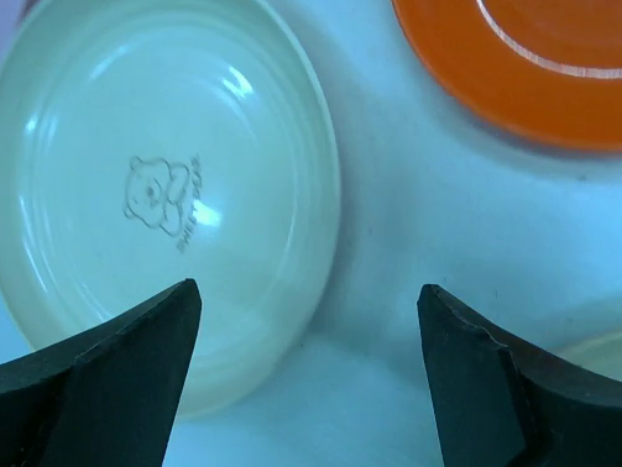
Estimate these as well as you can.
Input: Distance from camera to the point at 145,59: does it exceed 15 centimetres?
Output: yes
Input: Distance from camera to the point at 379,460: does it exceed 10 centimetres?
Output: yes
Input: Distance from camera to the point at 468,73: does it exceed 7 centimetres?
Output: yes
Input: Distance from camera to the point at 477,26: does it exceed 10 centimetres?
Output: yes
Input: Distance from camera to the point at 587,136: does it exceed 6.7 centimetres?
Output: yes
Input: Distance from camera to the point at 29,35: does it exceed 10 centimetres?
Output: yes
